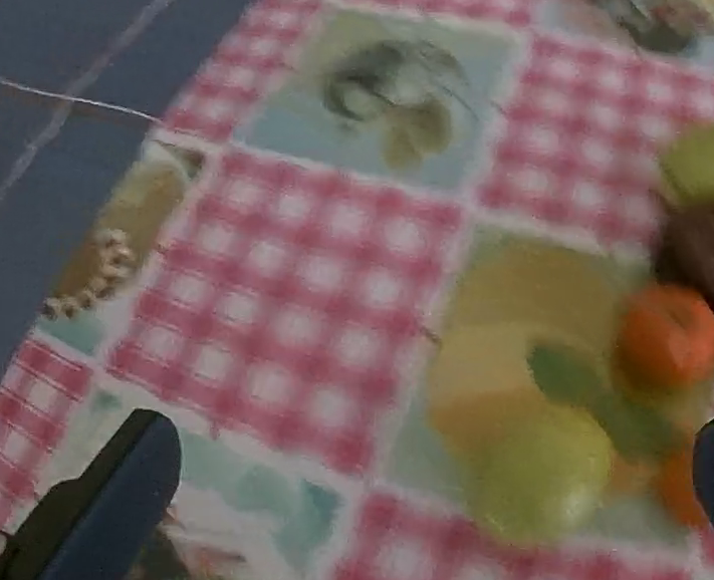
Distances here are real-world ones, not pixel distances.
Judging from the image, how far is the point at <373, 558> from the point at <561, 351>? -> 10.4 centimetres
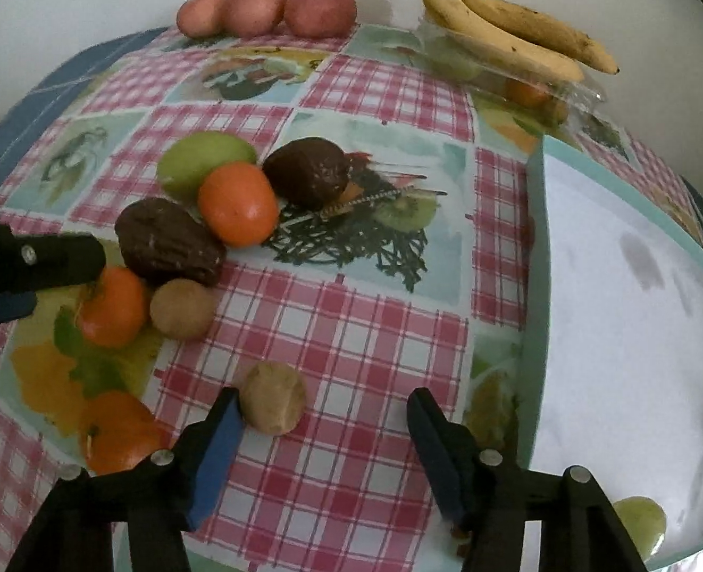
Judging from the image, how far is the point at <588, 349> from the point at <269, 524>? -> 16.9 centimetres
